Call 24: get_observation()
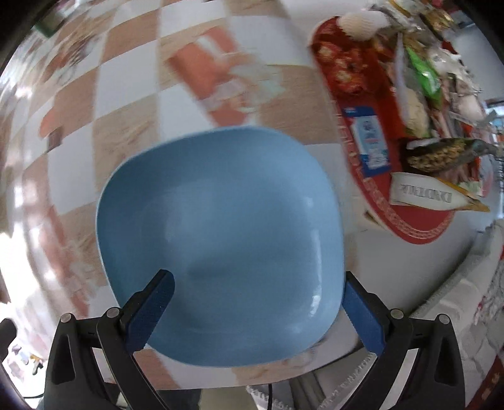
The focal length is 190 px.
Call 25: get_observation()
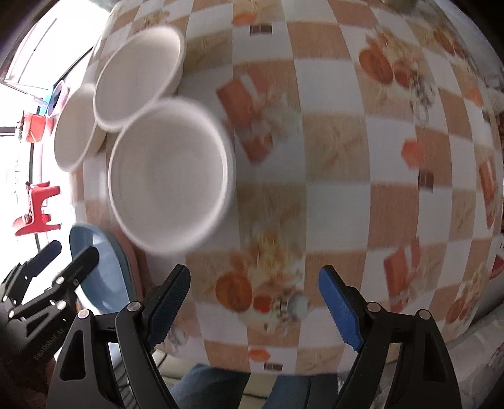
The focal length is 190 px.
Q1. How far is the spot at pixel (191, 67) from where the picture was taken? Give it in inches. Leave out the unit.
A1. 8.0

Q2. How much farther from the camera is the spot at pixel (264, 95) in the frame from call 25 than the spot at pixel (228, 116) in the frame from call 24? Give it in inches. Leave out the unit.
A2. 3.5

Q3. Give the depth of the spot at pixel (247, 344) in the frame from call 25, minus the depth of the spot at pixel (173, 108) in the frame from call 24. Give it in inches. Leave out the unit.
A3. 5.7

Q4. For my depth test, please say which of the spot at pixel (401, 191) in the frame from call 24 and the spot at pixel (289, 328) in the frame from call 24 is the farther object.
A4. spot at pixel (401, 191) in the frame from call 24

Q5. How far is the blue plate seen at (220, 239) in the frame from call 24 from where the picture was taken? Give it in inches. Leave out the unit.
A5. 4.6

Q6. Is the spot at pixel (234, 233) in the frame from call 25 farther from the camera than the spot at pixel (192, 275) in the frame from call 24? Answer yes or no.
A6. Yes

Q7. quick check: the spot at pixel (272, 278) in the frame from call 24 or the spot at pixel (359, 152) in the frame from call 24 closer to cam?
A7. spot at pixel (272, 278) in the frame from call 24

